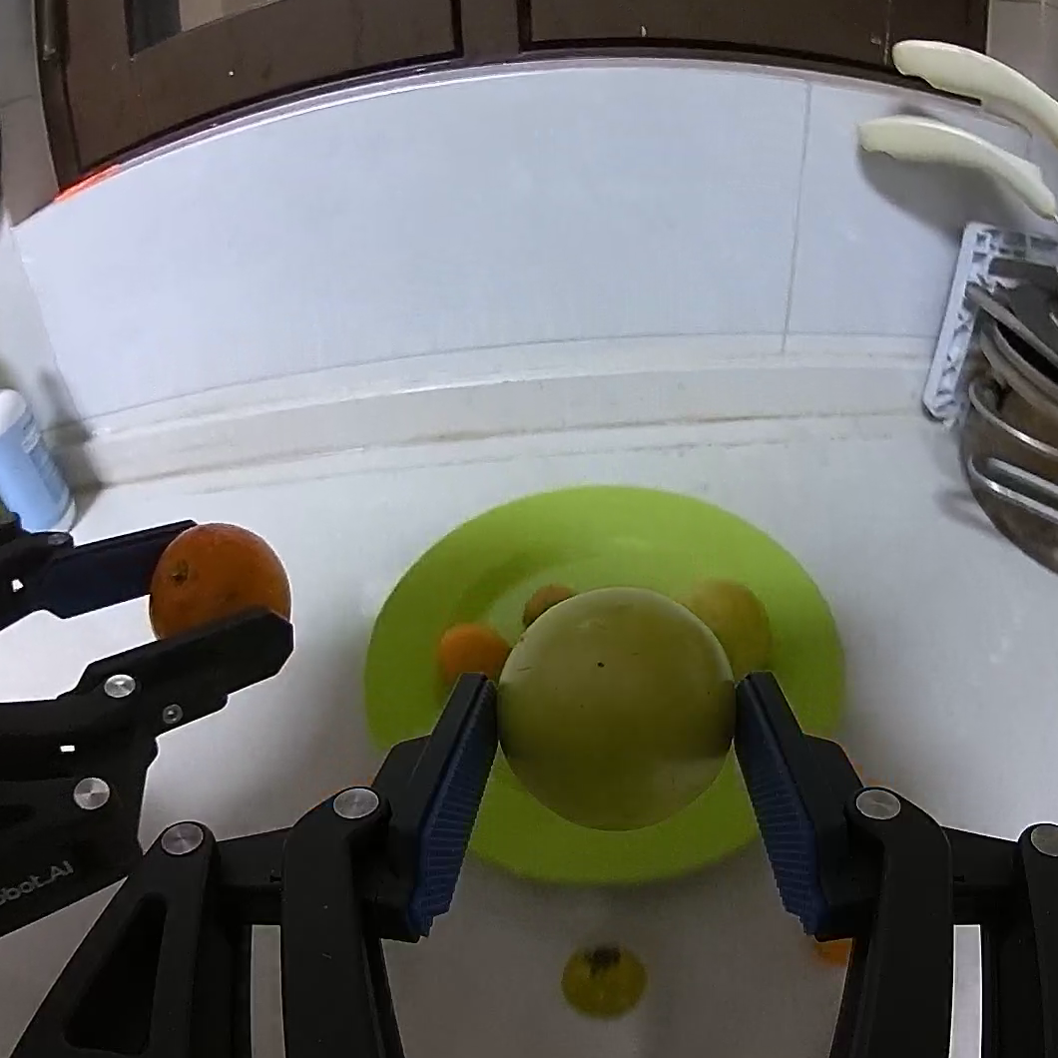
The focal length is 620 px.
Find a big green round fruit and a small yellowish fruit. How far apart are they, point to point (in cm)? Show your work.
Big green round fruit: at (615, 716), depth ~ 10.2 cm
Small yellowish fruit: at (601, 980), depth ~ 16.4 cm
Gap in the image plane ~ 12.1 cm
Depth gap = 16.4 - 10.2 = 6.2 cm
Total distance = sqrt(gap in the image plane**2 + depth gap**2) = sqrt(12.1**2 + 6.2**2) = 13.6 cm
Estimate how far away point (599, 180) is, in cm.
34.1
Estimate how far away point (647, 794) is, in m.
0.103
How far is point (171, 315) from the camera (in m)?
0.350
